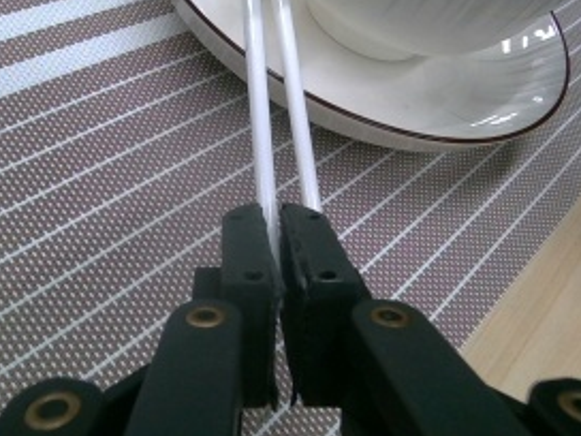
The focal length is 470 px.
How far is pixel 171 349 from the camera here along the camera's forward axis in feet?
0.203

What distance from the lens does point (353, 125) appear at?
146 millimetres

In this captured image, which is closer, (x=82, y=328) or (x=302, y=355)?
(x=302, y=355)

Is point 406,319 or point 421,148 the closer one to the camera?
point 406,319

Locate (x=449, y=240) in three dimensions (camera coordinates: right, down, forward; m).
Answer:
(0.057, 0.008, 0.178)

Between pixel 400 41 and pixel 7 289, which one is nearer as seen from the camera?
pixel 7 289

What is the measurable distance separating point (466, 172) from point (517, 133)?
0.034 m

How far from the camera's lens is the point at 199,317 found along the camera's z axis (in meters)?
0.070

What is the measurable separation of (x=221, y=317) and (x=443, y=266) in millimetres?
119

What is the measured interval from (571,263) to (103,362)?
0.177m

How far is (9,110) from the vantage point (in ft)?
0.443

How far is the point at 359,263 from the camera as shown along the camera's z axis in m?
0.157

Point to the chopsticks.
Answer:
[261,118]

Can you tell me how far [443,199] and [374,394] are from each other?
0.134 metres

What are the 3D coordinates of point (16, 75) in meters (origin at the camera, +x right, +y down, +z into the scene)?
(-0.091, -0.047, 0.142)

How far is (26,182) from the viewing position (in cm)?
12.6

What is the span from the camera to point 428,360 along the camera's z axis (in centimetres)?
6.4

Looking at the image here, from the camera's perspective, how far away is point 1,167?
4.93 inches
